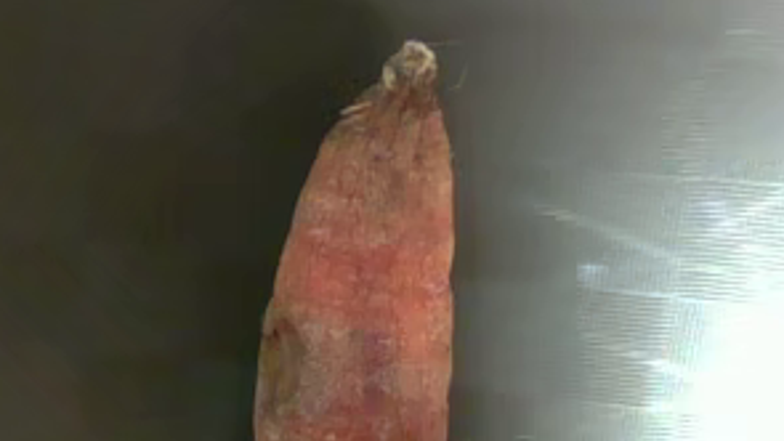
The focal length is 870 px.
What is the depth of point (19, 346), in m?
0.099
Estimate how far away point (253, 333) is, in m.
0.095
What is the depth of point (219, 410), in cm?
9.8
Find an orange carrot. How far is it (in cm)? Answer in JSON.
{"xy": [354, 362], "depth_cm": 7.6}
